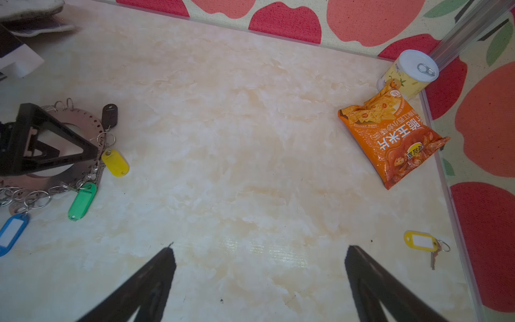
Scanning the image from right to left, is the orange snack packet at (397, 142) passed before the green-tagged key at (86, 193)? yes
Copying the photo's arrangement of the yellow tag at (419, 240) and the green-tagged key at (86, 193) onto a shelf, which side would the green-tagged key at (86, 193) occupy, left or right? left
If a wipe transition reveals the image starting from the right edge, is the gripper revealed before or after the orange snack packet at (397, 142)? after
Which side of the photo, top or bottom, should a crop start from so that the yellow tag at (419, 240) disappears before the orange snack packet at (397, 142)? bottom
